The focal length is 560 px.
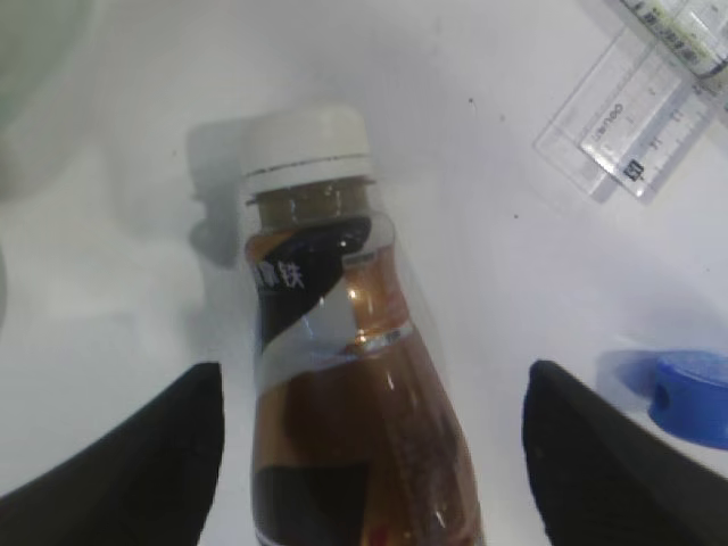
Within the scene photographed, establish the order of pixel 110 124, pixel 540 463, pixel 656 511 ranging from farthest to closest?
pixel 110 124 > pixel 540 463 > pixel 656 511

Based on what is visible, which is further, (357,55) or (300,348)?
(357,55)

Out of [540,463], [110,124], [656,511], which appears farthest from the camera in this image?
[110,124]

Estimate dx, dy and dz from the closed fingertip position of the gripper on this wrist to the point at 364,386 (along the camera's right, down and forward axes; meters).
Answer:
(-0.002, -0.002, 0.006)

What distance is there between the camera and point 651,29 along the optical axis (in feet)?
0.556

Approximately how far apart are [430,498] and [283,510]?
3.3 cm

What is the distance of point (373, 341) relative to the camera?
129 mm

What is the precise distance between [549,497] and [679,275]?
110mm

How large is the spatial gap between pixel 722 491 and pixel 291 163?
9.8 centimetres

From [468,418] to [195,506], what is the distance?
0.336ft

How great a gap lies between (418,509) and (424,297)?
67mm

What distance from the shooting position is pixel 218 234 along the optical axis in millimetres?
166

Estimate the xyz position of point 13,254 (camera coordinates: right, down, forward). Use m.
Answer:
(-0.100, 0.000, 0.160)

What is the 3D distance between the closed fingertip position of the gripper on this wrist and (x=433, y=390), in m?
0.025

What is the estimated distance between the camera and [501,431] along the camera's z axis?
183 mm

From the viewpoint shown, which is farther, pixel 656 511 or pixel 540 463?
pixel 540 463

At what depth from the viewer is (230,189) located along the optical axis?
16.5 centimetres

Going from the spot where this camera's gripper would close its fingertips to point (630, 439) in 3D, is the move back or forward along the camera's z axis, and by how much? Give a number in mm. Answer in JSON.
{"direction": "back", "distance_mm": 34}

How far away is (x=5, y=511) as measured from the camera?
6.8 centimetres

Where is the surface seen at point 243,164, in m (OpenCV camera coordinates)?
(-0.029, -0.022, 0.134)

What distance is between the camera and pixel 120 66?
15.8cm

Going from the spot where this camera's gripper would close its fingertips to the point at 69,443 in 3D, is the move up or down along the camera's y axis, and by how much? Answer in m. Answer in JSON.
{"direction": "down", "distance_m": 0.024}

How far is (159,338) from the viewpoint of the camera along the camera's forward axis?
16.8 cm

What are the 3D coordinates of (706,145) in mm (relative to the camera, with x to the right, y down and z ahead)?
(108, -35, 179)

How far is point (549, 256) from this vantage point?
0.178 metres

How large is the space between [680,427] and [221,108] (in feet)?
0.528

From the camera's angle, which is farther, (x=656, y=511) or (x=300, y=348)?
(x=300, y=348)
